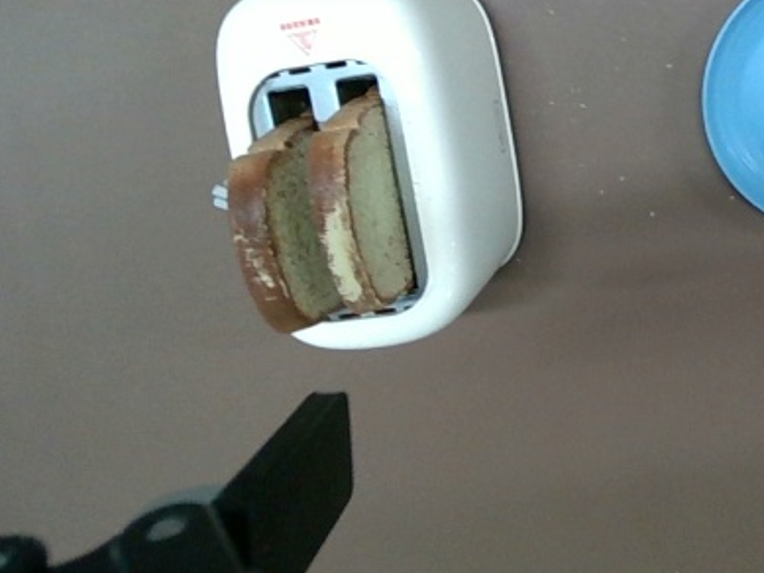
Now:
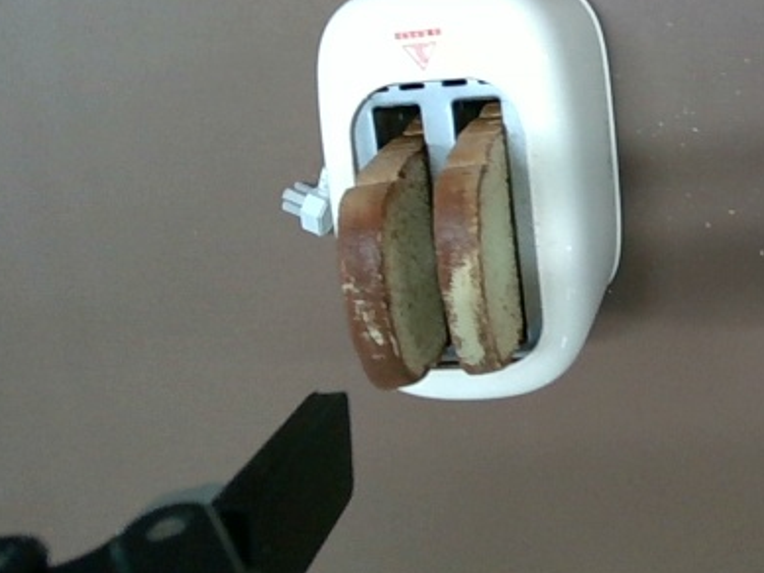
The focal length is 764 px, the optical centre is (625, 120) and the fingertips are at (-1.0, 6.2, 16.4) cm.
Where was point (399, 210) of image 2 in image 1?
[287, 175]
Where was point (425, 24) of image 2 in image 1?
[305, 15]
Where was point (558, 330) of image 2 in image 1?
[443, 277]
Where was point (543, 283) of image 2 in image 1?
[425, 236]
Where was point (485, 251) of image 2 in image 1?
[356, 201]
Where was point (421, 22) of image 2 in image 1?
[302, 14]
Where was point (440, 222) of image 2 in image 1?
[314, 176]
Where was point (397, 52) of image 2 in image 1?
[284, 41]
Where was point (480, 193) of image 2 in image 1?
[349, 150]
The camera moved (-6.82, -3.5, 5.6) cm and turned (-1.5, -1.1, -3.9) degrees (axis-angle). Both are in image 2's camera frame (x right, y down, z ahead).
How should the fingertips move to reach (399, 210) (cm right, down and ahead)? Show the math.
Same point in image 1: (287, 175)
Lens distortion: small
With the camera's turn undone = (287, 175) rotated by (1.5, 1.1, 3.9) degrees = (303, 132)
Disparity in x = 303 − 399 = -96 px
Pixels from centre = 303 − 625 = -322 px
Depth = (focal length × move right − pixels from centre × move ahead) / disparity = (764 × (-6.82) − (-322) × 5.6) / (-96) = (-5210.48 − (-1803.2)) / (-96) = -3407.28 / (-96) = 35.5 cm
Right of the camera = (x − centre x) × depth / focal length = (399 − 625) × 35.5 / 764 = -10.5 cm
Down from the camera = (y − centre y) × depth / focal length = (210 − 120) × 35.5 / 764 = 4.2 cm
From the fingertips = (right, down, depth) − fingertips = (-10.5, 4.2, 35.5) − (-1.0, 6.2, 16.4) = (-9.5, -2.0, 19.1) cm
Between the fingers? no
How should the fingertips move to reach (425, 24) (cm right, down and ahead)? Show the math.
Same point in image 1: (305, 15)
Lens distortion: small
With the camera's turn undone = (305, 15) rotated by (1.5, 1.1, 3.9) degrees = (329, -26)
Disparity in x = 329 − 425 = -96 px
Pixels from centre = 329 − 625 = -296 px
Depth = (focal length × move right − pixels from centre × move ahead) / disparity = (764 × (-6.82) − (-296) × 5.6) / (-96) = (-5210.48 − (-1657.6)) / (-96) = -3552.88 / (-96) = 37.0 cm
Right of the camera = (x − centre x) × depth / focal length = (425 − 625) × 37.0 / 764 = -9.7 cm
Down from the camera = (y − centre y) × depth / focal length = (24 − 120) × 37.0 / 764 = -4.6 cm
From the fingertips = (right, down, depth) − fingertips = (-9.7, -4.6, 37.0) − (-1.0, 6.2, 16.4) = (-8.7, -10.8, 20.6) cm
Between the fingers? no
